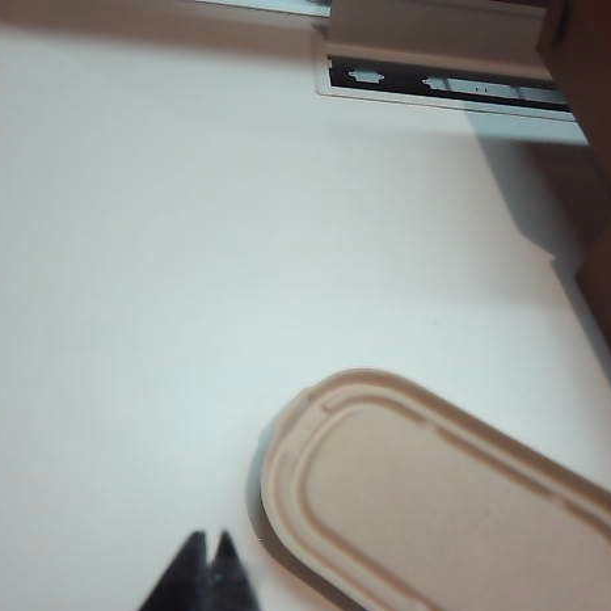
Are the gripper fingertips closer than 20 in to the lid near [455, 504]?
a) No
b) Yes
=> b) Yes
